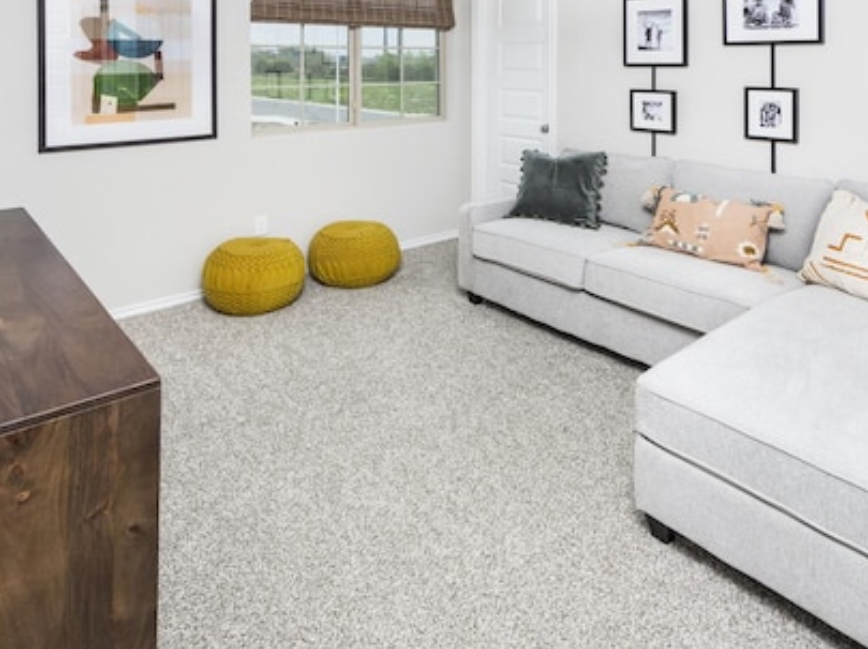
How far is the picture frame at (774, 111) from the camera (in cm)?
403.9
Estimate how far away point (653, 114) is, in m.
4.617
